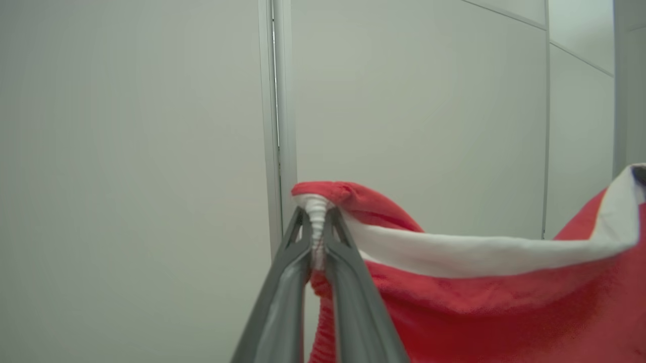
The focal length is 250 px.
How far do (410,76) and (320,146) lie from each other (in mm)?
331

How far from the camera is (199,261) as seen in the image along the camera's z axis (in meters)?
0.499

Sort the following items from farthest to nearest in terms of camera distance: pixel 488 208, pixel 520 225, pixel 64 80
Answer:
1. pixel 520 225
2. pixel 488 208
3. pixel 64 80

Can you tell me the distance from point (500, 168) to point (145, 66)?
1.044 m

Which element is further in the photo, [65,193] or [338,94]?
[338,94]

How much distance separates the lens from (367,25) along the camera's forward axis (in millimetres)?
605

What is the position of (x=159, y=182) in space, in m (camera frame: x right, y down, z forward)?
(-0.310, -0.018, 0.464)

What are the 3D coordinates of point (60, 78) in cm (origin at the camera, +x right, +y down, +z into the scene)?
(-44.3, -19.0, 39.2)

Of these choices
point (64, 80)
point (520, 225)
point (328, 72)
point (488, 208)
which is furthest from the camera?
point (520, 225)

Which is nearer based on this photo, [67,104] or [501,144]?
[67,104]

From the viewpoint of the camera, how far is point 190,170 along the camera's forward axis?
0.485 metres

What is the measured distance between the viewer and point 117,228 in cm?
43.9

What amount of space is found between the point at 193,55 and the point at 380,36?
0.443 m

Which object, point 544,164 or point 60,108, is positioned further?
point 544,164

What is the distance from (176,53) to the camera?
463mm

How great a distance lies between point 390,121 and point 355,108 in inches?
4.32

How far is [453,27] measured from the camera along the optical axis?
0.719 meters

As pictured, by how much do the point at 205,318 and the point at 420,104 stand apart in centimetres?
74.8

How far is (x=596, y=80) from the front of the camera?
904mm

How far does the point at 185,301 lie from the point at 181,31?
1.739ft

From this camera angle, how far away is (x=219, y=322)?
1.712 ft

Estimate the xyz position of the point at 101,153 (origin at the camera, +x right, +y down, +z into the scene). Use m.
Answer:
(-0.391, -0.068, 0.424)

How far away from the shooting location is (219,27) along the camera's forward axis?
491mm
